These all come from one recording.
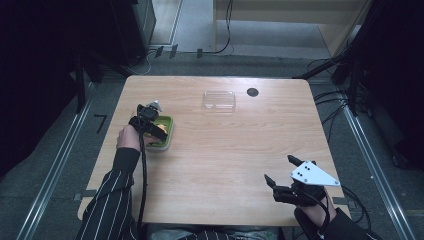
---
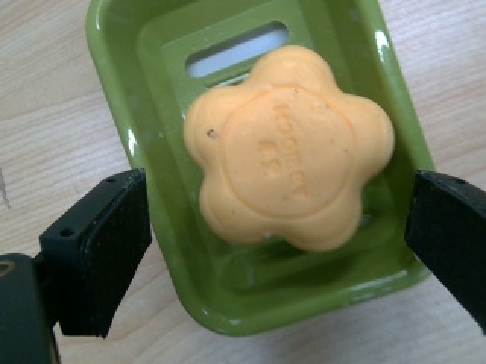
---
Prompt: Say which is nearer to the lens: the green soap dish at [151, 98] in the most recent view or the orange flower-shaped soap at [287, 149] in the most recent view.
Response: the orange flower-shaped soap

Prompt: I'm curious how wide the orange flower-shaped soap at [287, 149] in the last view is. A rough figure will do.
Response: about 0.06 metres

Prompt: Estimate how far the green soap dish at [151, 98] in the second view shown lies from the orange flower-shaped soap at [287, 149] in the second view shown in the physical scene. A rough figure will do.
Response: about 0.07 metres

